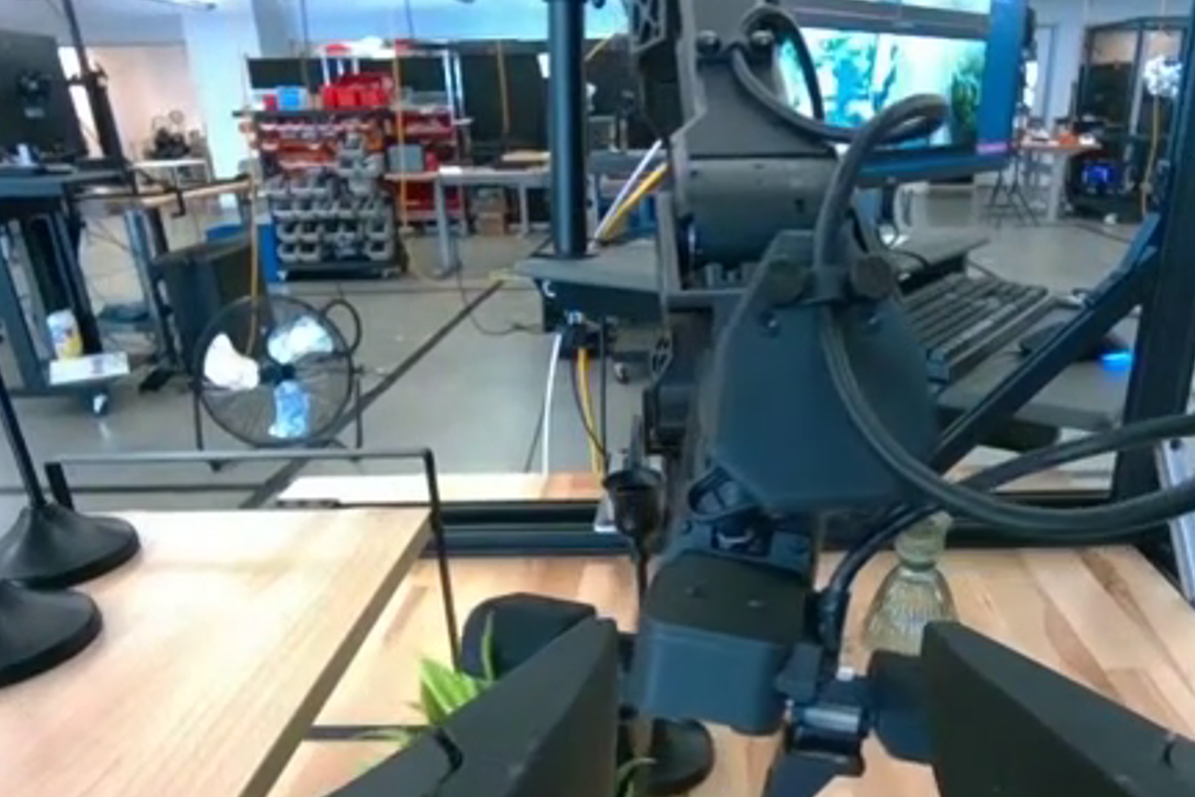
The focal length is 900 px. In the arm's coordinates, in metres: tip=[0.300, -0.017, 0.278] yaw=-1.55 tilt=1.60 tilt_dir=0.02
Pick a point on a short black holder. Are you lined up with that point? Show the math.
Short black holder: at (59, 549)
Going straight down, the gripper lands: below the picture
Offset right in the picture ≈ -0.298 m
Offset up in the picture ≈ 0.275 m
Picture right, in the arm's axes = (cos(yaw), sin(yaw)) = (cos(-1.55), sin(-1.55)) = (0.021, -1.000)
Picture up, in the arm's axes = (-sin(yaw), cos(yaw)) = (1.000, 0.021)
Move = offset right × picture right + offset up × picture up = -0.298 × (0.021, -1.000) + 0.275 × (1.000, 0.021) = (0.269, 0.304) m
New position = tip + move = (0.300, -0.017) + (0.269, 0.304) = (0.569, 0.287) m
Length of the move = √(0.269² + 0.304²) = 0.406 m
Lined up (within 0.02 m)? 0.406 ≥ 0.02, so no
